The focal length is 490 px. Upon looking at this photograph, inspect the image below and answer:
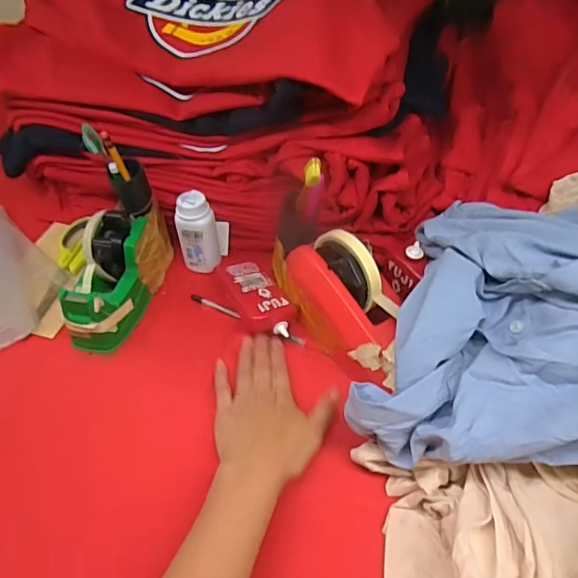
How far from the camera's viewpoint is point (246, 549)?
343 millimetres

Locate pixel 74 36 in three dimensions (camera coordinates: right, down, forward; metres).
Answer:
(-0.264, -0.311, 0.598)

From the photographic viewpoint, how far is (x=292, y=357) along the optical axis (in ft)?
1.664

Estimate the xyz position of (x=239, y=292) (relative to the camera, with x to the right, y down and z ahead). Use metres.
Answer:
(-0.053, 0.004, 0.523)

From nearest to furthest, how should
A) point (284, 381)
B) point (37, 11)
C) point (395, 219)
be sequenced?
point (284, 381), point (395, 219), point (37, 11)

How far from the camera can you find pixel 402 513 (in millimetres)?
406

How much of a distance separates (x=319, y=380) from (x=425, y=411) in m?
0.126

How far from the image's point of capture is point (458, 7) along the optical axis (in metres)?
1.124

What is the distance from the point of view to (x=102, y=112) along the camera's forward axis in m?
0.598

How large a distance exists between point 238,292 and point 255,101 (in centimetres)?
20.6

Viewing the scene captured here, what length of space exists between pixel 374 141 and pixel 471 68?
21.9 cm

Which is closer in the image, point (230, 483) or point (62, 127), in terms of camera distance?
point (230, 483)

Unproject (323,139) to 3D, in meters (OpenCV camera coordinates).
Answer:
(0.036, -0.155, 0.503)

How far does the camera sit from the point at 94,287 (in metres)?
0.522

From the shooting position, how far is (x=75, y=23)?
1.979ft

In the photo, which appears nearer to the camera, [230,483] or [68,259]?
[230,483]

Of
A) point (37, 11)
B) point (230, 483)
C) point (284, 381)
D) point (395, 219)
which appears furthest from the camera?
point (37, 11)

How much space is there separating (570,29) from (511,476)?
20.49 inches

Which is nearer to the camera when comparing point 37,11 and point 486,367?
point 486,367

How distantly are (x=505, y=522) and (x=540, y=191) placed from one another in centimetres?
31.6

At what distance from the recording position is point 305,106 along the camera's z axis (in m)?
0.484

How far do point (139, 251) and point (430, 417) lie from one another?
34.5cm

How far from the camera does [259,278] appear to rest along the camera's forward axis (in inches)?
21.54
